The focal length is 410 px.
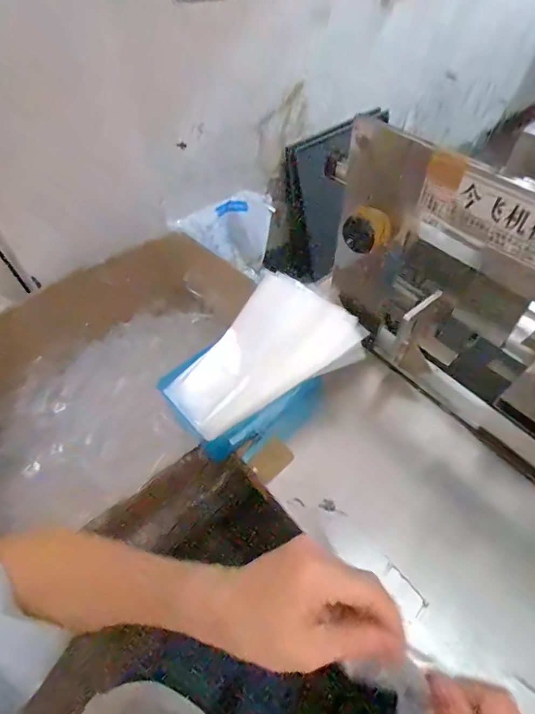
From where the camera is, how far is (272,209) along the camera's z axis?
1.45 meters

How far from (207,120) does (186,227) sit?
34.4cm

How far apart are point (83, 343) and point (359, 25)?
1435 mm

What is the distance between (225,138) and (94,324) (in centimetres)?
84.7

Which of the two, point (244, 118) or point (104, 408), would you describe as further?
point (244, 118)

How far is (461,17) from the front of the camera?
67.58 inches

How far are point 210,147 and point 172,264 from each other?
2.031 feet

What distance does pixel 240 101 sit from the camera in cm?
132.7

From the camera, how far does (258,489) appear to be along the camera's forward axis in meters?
0.51

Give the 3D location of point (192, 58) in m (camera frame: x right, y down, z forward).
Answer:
(-0.210, -0.833, 1.135)

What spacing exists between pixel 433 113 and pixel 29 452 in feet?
7.38

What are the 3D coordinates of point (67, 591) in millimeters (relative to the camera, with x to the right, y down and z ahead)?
(-169, 199, 345)

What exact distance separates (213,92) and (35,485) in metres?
1.19

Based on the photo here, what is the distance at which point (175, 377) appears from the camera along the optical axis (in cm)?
54.4

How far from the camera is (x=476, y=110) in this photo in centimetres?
224.8

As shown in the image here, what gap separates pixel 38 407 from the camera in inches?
33.80

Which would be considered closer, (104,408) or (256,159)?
(104,408)

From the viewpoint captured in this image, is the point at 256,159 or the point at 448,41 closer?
the point at 256,159

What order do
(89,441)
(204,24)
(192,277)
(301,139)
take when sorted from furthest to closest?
(301,139) → (204,24) → (192,277) → (89,441)

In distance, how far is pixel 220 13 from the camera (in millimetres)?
1142

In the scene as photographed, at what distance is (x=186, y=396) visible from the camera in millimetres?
534

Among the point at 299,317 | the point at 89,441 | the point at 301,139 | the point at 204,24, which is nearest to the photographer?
the point at 299,317

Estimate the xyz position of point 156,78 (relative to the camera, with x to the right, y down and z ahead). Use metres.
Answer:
(-0.287, -0.721, 1.053)
